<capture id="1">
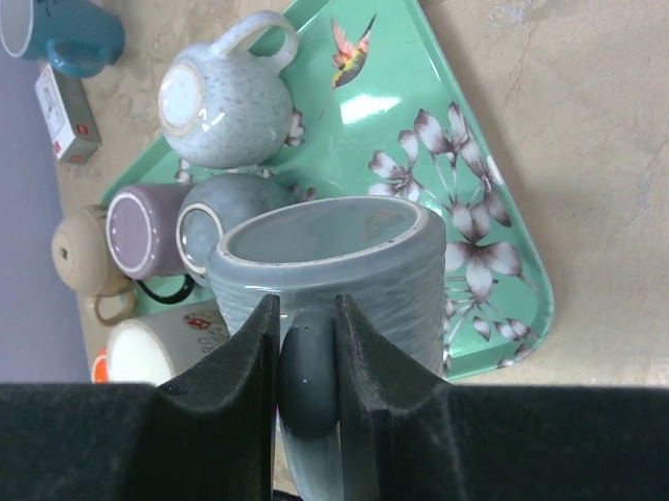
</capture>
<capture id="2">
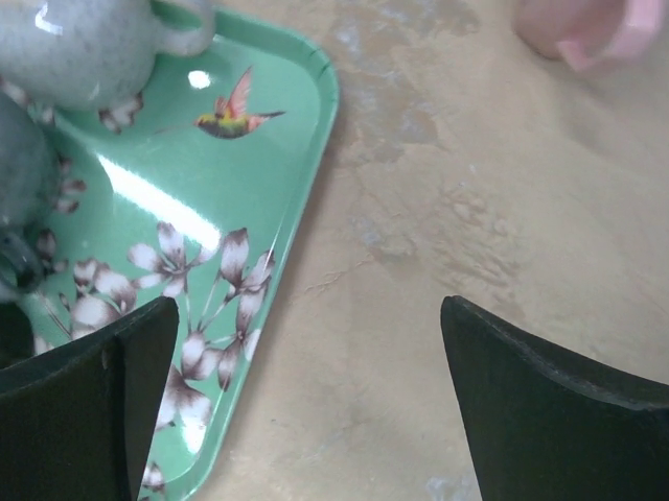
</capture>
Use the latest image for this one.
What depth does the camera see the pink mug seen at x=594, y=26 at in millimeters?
250
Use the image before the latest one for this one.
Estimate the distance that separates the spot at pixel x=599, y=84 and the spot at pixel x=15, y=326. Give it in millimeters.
695
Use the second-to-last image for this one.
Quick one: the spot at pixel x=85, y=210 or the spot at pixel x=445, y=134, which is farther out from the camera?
spot at pixel x=85, y=210
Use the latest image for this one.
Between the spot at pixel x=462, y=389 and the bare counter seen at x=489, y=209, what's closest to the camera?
spot at pixel x=462, y=389
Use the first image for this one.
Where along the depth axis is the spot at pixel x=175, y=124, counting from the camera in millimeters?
337
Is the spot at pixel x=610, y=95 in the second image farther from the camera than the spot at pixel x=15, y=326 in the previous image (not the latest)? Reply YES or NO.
NO.
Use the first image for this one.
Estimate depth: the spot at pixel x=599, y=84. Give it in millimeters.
266
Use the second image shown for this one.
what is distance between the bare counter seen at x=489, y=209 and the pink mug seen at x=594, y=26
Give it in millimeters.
114
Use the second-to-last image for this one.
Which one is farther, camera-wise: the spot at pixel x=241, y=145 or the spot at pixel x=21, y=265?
spot at pixel x=21, y=265
